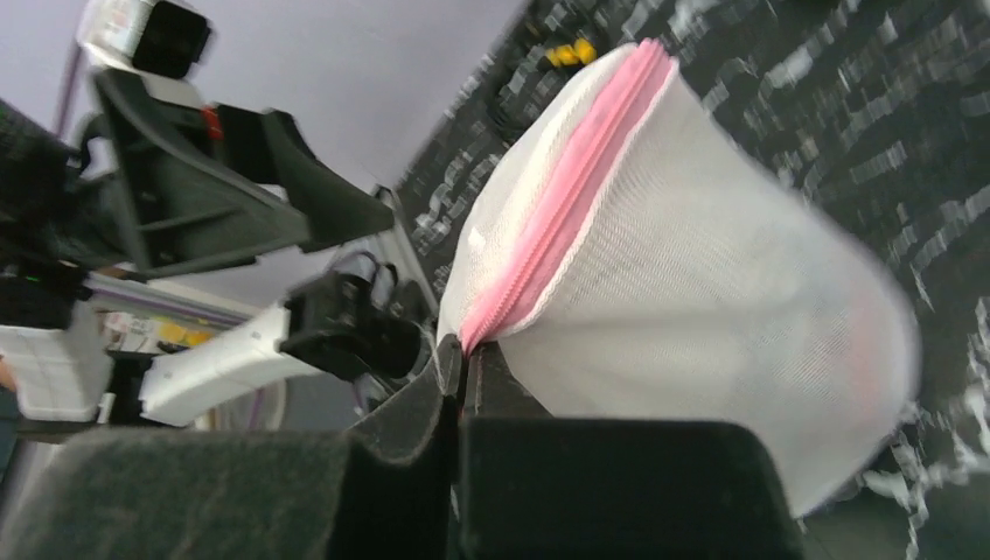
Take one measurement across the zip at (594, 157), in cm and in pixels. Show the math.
Actual span ≈ 8.3 cm
Endpoints: (482, 339), (662, 49)
Span in pixels = √((662 - 482)² + (339 - 49)²) = 341 px
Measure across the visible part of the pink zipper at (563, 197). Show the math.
Actual span ≈ 1.2 cm
Endpoints: (547, 188), (589, 213)
Span in pixels = √((589 - 547)² + (213 - 188)²) = 49 px
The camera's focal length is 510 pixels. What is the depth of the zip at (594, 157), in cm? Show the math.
Distance from the camera = focal length × actual span / span in pixels = 510 × 8.3 / 341 = 12.4 cm
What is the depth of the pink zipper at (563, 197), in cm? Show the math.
Distance from the camera = focal length × actual span / span in pixels = 510 × 1.2 / 49 = 12.5 cm
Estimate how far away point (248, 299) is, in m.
0.79
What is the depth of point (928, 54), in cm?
28.9
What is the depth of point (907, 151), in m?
0.28
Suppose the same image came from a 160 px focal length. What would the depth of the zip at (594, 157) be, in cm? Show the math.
Distance from the camera = focal length × actual span / span in pixels = 160 × 8.3 / 341 = 3.9 cm
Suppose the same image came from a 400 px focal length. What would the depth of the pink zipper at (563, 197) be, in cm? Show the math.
Distance from the camera = focal length × actual span / span in pixels = 400 × 1.2 / 49 = 9.8 cm
